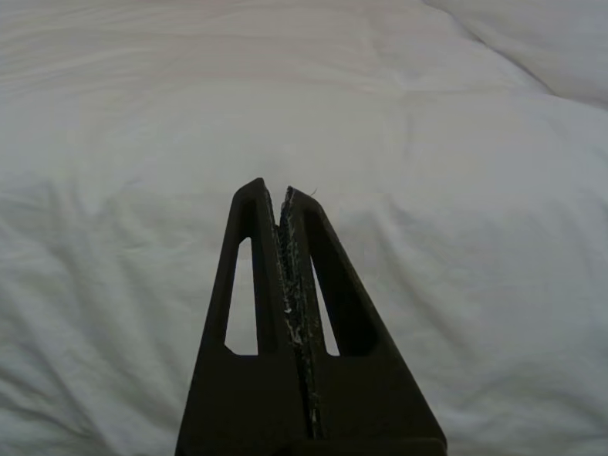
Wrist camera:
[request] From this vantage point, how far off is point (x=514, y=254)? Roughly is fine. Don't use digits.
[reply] eighteen inches
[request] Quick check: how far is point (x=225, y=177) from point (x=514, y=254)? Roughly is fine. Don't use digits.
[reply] ten inches
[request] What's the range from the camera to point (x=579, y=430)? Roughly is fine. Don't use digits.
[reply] eighteen inches
